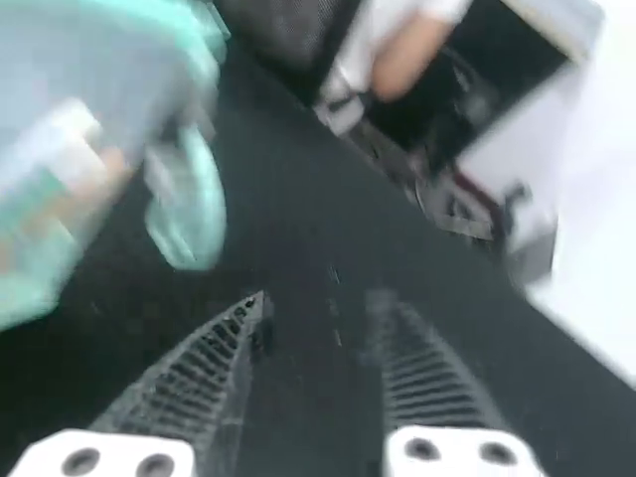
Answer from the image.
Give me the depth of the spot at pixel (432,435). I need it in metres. 0.077 metres
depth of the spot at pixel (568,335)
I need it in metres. 0.485 metres
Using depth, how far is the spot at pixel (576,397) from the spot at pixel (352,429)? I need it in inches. 10.0 inches
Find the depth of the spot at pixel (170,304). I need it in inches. 12.9 inches
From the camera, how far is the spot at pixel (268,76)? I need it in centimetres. 49.7 centimetres
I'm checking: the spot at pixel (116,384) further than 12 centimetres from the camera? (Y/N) Y
